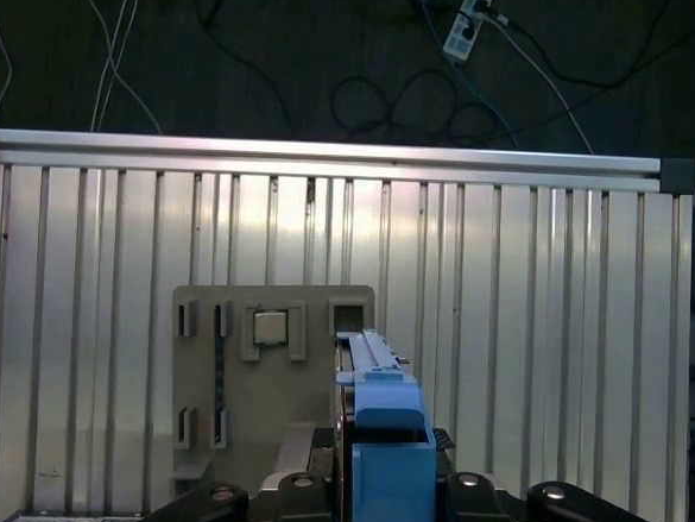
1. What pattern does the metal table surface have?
Parallel grooves running lengthwise
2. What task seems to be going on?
A gripper seems to be working at a grey fixture board, perhaps placing or picking up a part.
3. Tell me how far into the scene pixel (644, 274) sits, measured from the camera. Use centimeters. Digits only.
51.0
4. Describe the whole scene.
A gripper with blue parts reaches over a grooved silver metal table, where a grey board with raised holders sits. Beyond the table's edge is a dark floor with loose cables and a white power strip.
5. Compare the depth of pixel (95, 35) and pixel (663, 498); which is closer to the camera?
pixel (663, 498)
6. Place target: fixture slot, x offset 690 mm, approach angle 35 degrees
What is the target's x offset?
690 mm
